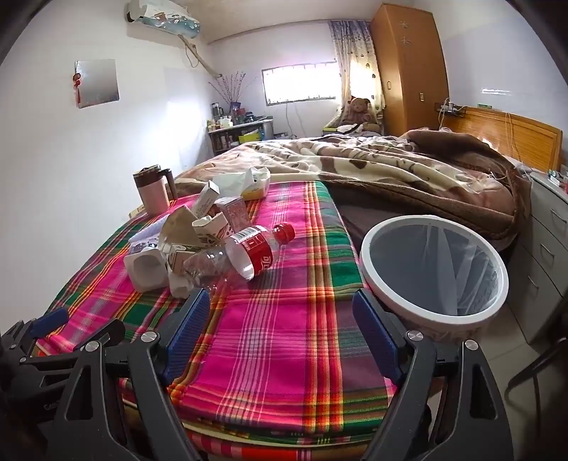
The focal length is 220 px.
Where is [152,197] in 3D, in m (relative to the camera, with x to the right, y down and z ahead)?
(-0.348, -0.106, 0.528)

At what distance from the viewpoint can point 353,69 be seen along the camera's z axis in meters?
1.96

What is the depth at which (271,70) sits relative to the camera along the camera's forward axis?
7.305 ft

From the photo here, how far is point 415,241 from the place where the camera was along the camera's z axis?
345mm

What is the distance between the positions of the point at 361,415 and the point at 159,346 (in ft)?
0.49

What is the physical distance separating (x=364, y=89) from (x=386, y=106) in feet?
1.11

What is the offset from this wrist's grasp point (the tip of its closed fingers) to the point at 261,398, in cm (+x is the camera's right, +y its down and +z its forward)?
(-1.5, 9.5, 1.2)

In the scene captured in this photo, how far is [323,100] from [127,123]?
2238 millimetres

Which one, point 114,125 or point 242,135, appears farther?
point 242,135

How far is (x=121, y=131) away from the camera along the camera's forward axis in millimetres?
1168

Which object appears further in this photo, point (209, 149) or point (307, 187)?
point (209, 149)

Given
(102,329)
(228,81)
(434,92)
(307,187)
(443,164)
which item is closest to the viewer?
(102,329)

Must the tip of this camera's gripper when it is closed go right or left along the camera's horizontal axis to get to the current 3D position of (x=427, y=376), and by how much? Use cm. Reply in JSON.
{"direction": "right", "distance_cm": 4.9}

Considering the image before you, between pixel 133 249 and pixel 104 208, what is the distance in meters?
1.22

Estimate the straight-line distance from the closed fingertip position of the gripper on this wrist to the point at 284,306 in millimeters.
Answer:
109

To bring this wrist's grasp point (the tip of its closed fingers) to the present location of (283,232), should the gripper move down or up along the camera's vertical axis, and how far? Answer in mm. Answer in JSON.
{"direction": "up", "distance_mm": 42}

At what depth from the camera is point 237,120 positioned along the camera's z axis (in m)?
2.49

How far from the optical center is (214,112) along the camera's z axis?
242.6 cm

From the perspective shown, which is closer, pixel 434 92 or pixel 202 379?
pixel 202 379

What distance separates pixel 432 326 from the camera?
0.552ft

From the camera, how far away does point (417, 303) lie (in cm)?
35.2

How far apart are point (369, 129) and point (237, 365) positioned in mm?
2674

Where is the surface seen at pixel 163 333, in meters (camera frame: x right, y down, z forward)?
(-0.047, 0.040, 0.075)

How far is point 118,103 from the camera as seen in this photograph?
106.4cm

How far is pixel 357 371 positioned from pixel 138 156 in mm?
1847

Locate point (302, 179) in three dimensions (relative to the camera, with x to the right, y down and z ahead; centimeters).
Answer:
(8.1, -19.3, 73.2)

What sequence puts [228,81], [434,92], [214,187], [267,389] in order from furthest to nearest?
[228,81]
[434,92]
[214,187]
[267,389]
